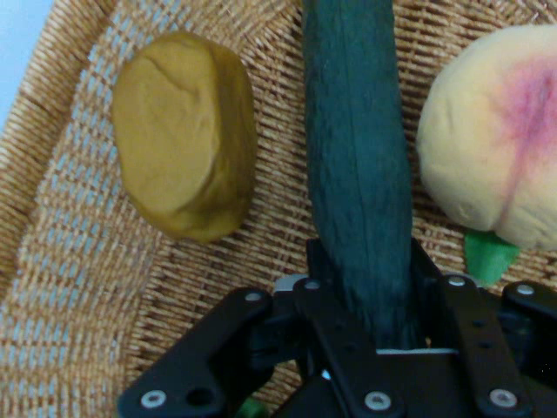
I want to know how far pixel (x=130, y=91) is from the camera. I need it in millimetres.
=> 213 millimetres.
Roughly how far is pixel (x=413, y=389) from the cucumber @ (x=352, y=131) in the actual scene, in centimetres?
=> 9.2 centimetres.
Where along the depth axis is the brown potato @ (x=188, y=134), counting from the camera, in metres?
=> 0.203 metres.
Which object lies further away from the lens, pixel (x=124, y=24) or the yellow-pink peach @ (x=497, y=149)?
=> Pixel (x=124, y=24).
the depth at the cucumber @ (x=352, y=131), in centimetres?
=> 17.5 centimetres.
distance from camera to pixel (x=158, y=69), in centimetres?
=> 21.1 centimetres.
